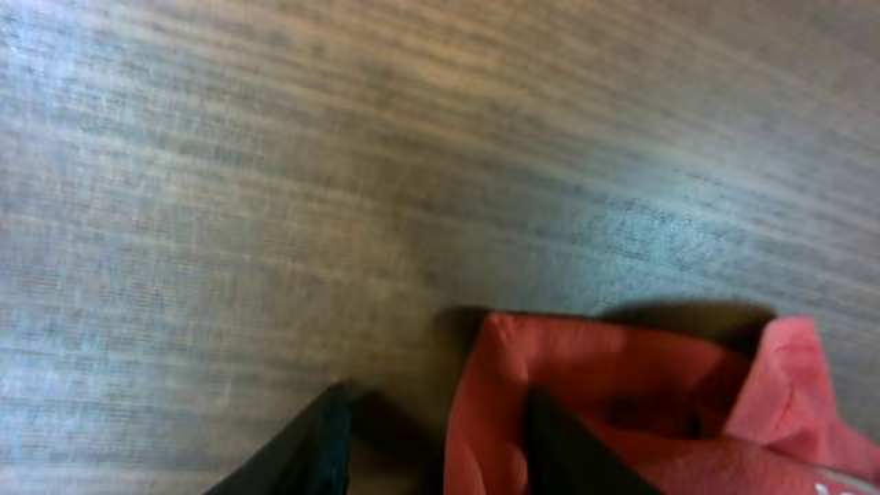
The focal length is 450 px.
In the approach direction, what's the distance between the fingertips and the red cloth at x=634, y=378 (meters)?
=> 0.016 m.
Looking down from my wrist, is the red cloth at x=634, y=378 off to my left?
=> No.
